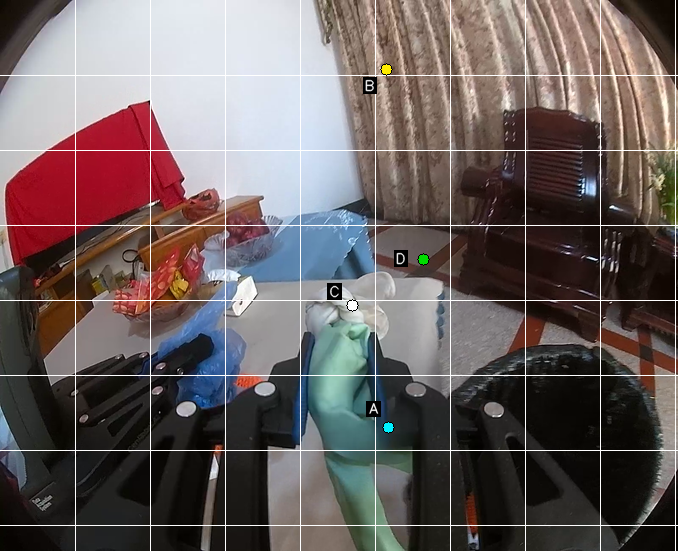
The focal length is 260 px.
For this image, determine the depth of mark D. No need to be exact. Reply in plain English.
The picture puts mark D at a depth of 1.6m.
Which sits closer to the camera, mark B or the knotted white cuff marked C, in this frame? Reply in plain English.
Comparing mark B with the knotted white cuff marked C, the nearer to the camera is the knotted white cuff marked C.
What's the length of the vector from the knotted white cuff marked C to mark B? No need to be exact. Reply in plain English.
Taking depth into account, the knotted white cuff marked C and mark B are 2.4m apart.
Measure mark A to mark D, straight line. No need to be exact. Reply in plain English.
Mark D lies at a distance from mark A of about 1.7m.
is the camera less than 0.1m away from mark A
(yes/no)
Yes.
